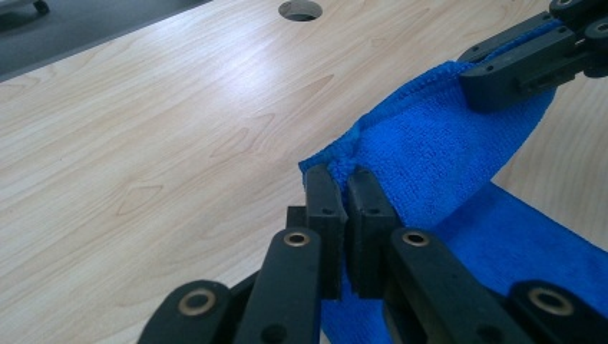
the spot at pixel 13,118 z distance from camera: 9.4 in.
d_depth(the spot at pixel 119,25, the blue cloth at pixel 446,151): 49.2 in.
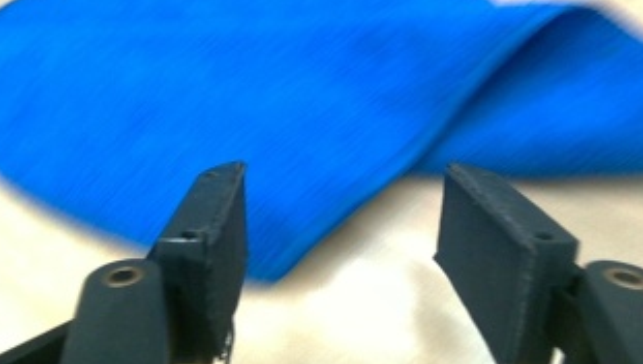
the cloth at pixel 282,75 z distance from camera: 7.0 in.
d_depth(the spot at pixel 151,209, the spot at pixel 524,255): 3.5 in.
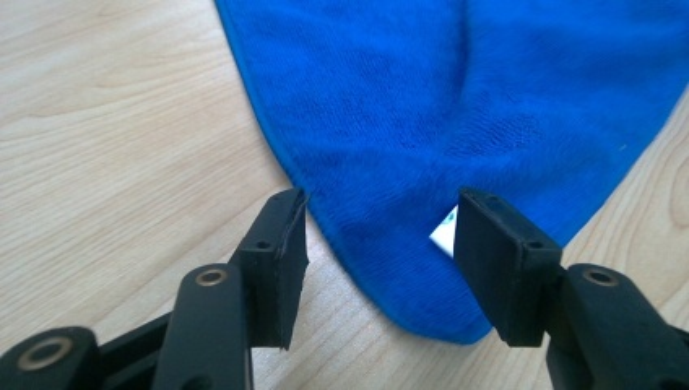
the spot at pixel 361,134 z distance from camera: 6.4 in.
d_depth(the spot at pixel 616,264, the spot at pixel 548,246): 2.7 in.
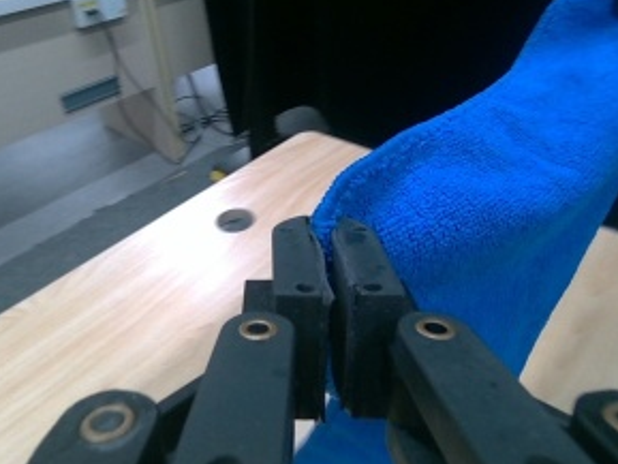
the blue cloth at pixel 503,197 z distance from camera: 5.1 in.
d_depth(the spot at pixel 28,184, the spot at pixel 63,101): 12.1 in.
